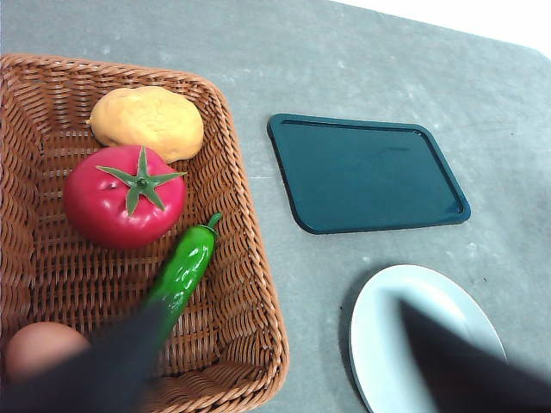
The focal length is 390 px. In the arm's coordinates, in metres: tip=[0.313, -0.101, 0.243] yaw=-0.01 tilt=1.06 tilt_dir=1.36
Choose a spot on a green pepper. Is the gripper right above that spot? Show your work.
Green pepper: pixel (182, 270)
Where the gripper would land: (197, 404)
Offset right in the picture ≈ -0.021 m
Offset up in the picture ≈ 0.094 m
Picture right, in the arm's axes = (cos(yaw), sin(yaw)) = (cos(-0.01), sin(-0.01)) = (1.000, -0.010)
Picture up, in the arm's axes = (-sin(yaw), cos(yaw)) = (0.010, 1.000)
Move = offset right × picture right + offset up × picture up = -0.021 × (1.000, -0.010) + 0.094 × (0.010, 1.000) = (-0.020, 0.094) m
Goal = tip + move = (0.313, -0.101) + (-0.020, 0.094) = (0.293, -0.007) m
Distance to move = √((-0.020)² + 0.094²) = 0.096 m
Lined up (within 0.02 m)? 0.096 ≥ 0.02, so no
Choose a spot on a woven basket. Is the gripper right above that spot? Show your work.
Woven basket: pixel (250, 257)
Where the gripper would land: (197, 404)
Offset right in the picture ≈ 0.027 m
Offset up in the picture ≈ 0.105 m
Picture right, in the arm's axes = (cos(yaw), sin(yaw)) = (cos(-0.01), sin(-0.01)) = (1.000, -0.010)
Picture up, in the arm's axes = (-sin(yaw), cos(yaw)) = (0.010, 1.000)
Move = offset right × picture right + offset up × picture up = 0.027 × (1.000, -0.010) + 0.105 × (0.010, 1.000) = (0.028, 0.105) m
Goal = tip + move = (0.313, -0.101) + (0.028, 0.105) = (0.341, 0.004) m
Distance to move = √(0.028² + 0.105²) = 0.109 m
Lined up (within 0.02 m)? 0.109 ≥ 0.02, so no
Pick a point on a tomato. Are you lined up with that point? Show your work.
Tomato: pixel (126, 199)
Where the gripper would land: (197, 404)
Offset right in the picture ≈ -0.070 m
Offset up in the picture ≈ 0.118 m
Picture right, in the arm's axes = (cos(yaw), sin(yaw)) = (cos(-0.01), sin(-0.01)) = (1.000, -0.010)
Picture up, in the arm's axes = (-sin(yaw), cos(yaw)) = (0.010, 1.000)
Move = offset right × picture right + offset up × picture up = -0.070 × (1.000, -0.010) + 0.118 × (0.010, 1.000) = (-0.069, 0.119) m
Goal = tip + move = (0.313, -0.101) + (-0.069, 0.119) = (0.244, 0.018) m
Distance to move = √((-0.069)² + 0.119²) = 0.138 m
Lined up (within 0.02 m)? 0.138 ≥ 0.02, so no
